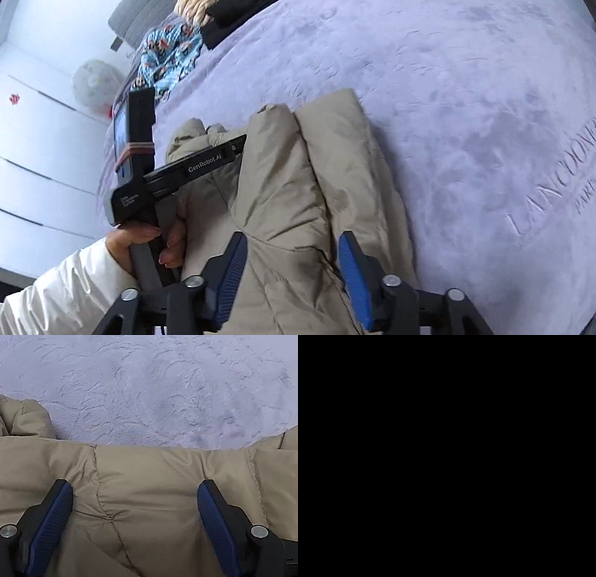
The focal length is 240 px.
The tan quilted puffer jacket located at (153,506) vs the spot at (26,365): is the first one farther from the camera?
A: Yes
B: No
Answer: B: No
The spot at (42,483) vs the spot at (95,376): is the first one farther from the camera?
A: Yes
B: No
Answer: B: No
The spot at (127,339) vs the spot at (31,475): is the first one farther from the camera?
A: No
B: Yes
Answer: B: Yes
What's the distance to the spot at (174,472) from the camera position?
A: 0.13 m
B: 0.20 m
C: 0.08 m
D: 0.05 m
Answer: A: 0.13 m
